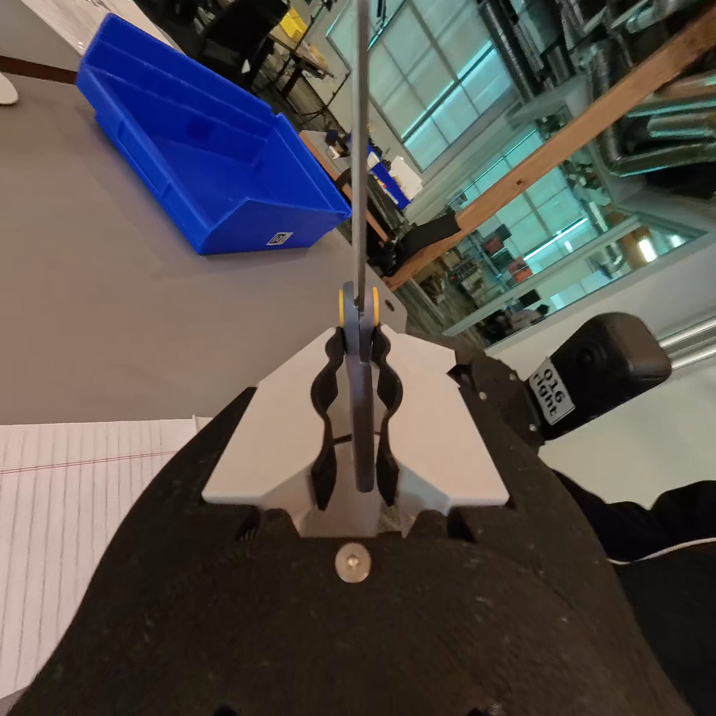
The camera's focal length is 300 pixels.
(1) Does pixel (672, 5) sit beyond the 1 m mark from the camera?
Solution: yes
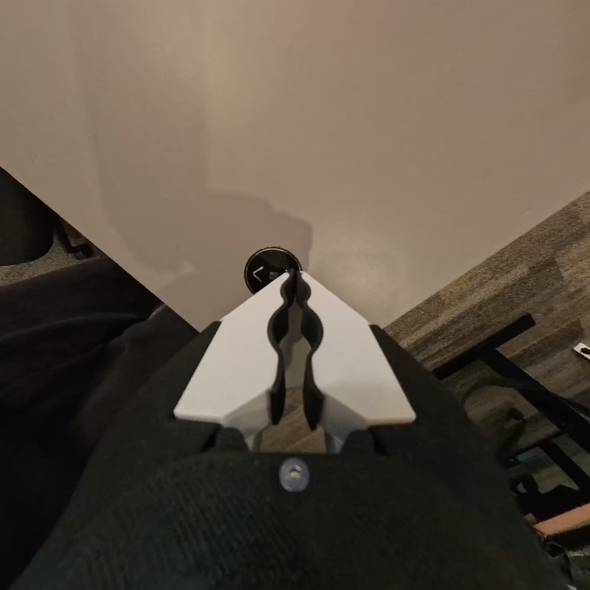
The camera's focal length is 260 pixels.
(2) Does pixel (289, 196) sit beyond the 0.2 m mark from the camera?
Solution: no
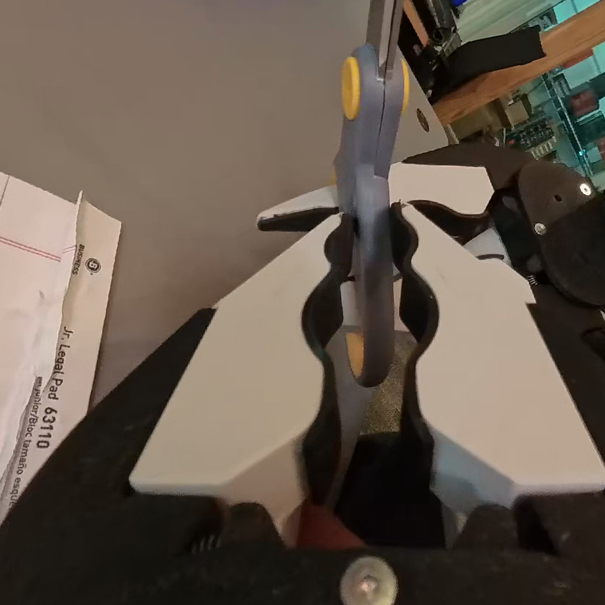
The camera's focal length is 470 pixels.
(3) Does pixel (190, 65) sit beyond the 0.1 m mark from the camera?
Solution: yes
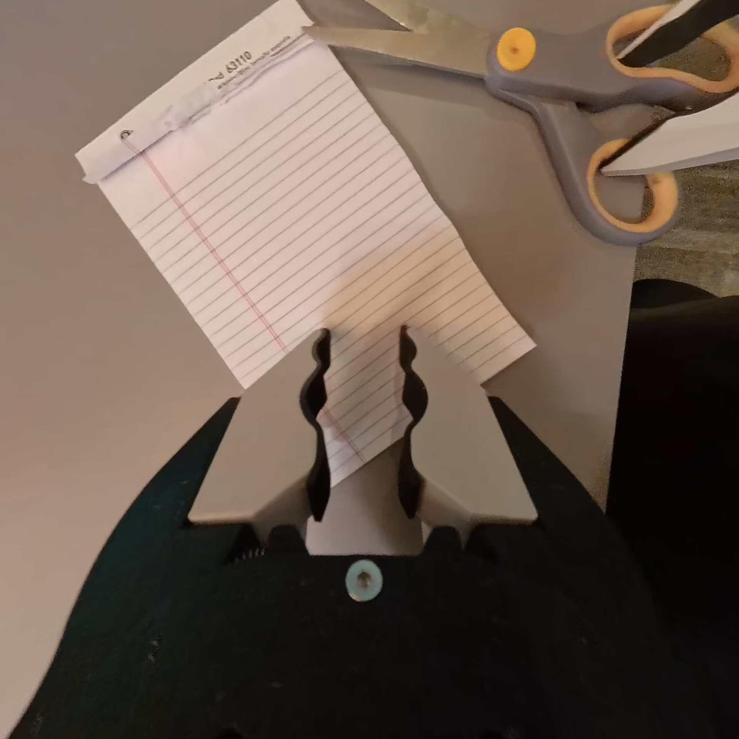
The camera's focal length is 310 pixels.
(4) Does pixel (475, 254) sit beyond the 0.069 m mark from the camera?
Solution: yes
